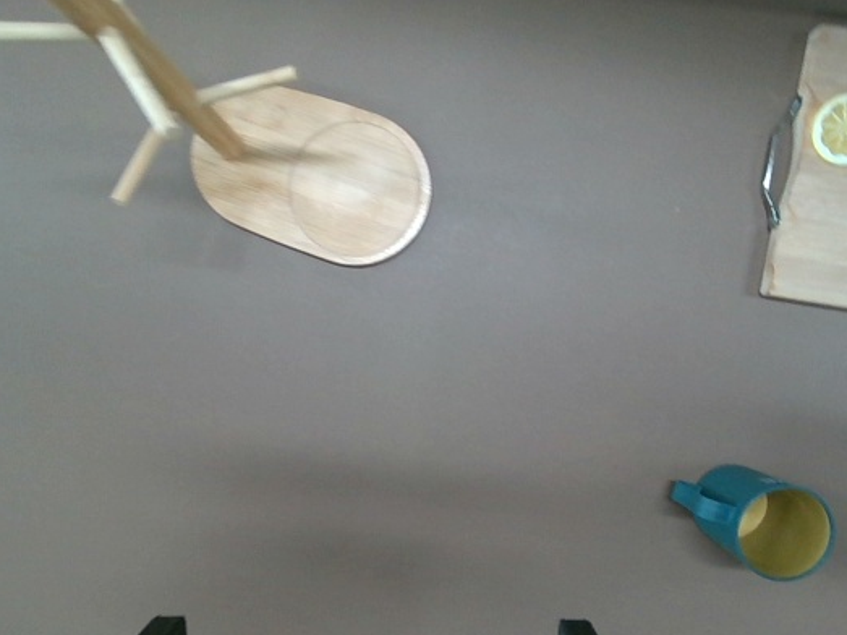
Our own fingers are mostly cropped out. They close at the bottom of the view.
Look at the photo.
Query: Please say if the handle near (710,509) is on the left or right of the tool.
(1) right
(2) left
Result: 1
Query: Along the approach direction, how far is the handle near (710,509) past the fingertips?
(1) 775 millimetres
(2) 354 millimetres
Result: 2
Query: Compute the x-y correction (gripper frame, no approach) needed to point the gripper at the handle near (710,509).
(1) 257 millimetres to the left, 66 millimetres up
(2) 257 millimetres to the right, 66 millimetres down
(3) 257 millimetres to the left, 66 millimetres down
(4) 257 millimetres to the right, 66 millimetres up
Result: 2
